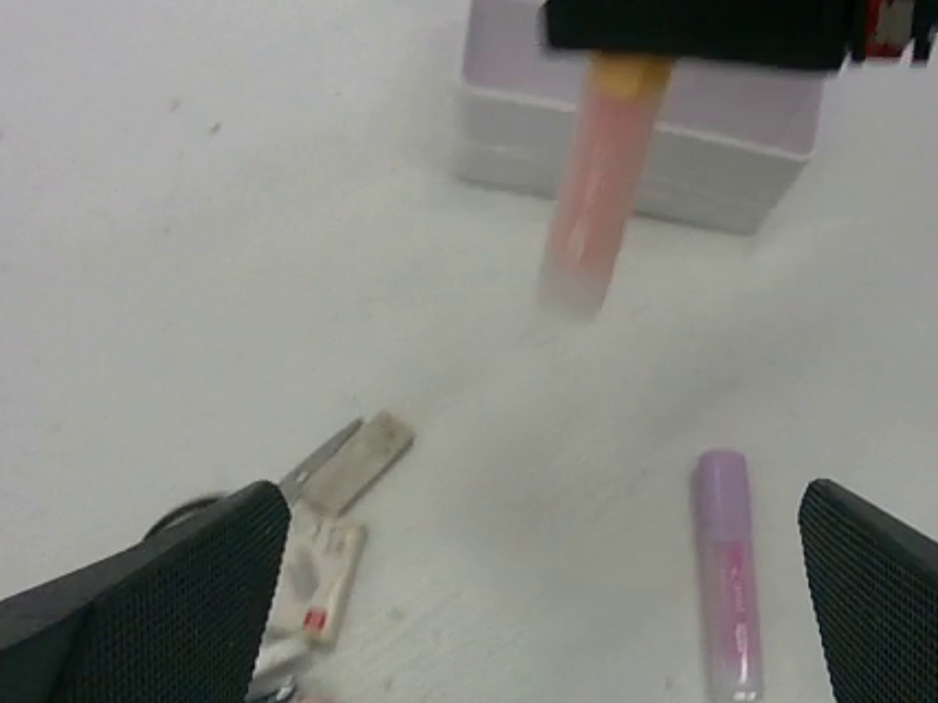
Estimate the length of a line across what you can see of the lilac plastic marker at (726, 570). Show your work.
Physical size ≈ 11.8 cm
Edges: (718, 450), (736, 702)
Size in the image = √((736 − 718)² + (702 − 450)²) = 253 px
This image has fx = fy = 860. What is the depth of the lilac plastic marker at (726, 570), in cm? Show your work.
Distance from the camera = focal length × physical size / size in the image = 860 × 11.8 / 253 = 40.1 cm
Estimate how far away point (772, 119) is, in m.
0.477
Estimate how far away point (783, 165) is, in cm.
44.7
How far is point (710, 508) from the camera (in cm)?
41.5
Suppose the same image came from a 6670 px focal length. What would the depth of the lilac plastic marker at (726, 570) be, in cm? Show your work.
Distance from the camera = focal length × physical size / size in the image = 6670 × 11.8 / 253 = 311.1 cm
